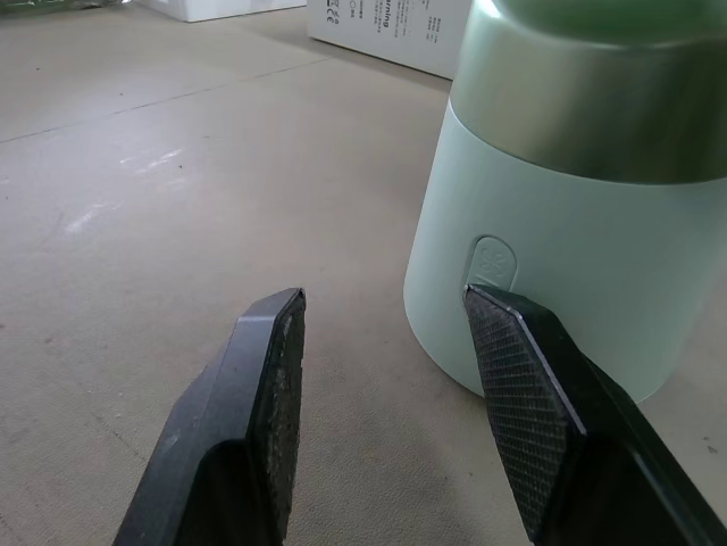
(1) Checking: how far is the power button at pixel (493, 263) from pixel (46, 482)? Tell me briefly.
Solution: I get 0.108 metres.
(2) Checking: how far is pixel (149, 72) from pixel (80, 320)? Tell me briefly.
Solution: I get 0.216 metres.
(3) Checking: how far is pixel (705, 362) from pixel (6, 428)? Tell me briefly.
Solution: I get 0.187 metres.
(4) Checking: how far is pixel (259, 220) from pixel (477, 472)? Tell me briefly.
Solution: I get 0.117 metres.
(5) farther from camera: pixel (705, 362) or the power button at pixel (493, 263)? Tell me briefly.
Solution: Pixel (705, 362) is further.
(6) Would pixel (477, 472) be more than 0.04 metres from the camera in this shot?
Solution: yes
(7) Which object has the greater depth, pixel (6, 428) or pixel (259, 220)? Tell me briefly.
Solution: I'd go with pixel (259, 220).
